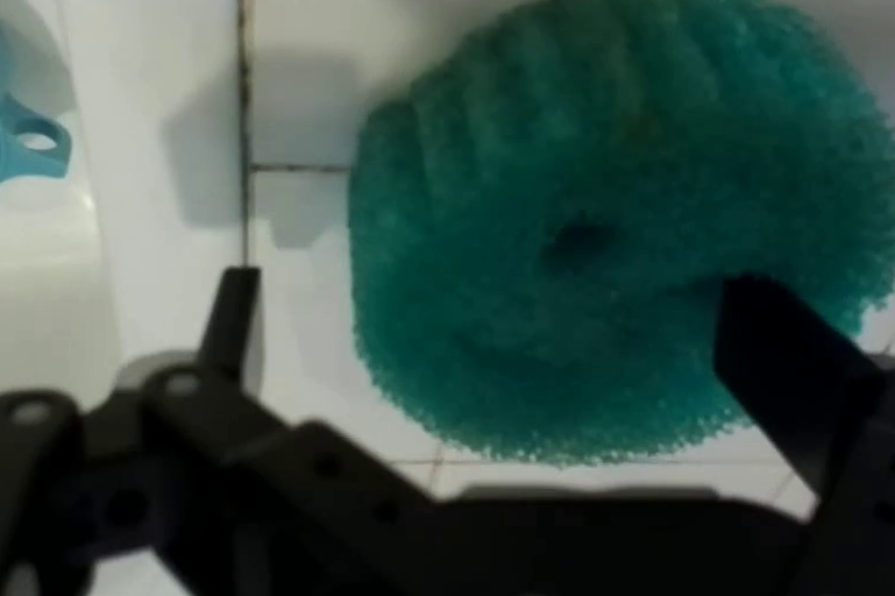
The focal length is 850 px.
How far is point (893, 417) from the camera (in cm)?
10.4
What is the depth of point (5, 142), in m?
0.34
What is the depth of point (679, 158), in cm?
12.4
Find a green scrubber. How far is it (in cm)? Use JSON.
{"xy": [633, 176], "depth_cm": 12.6}
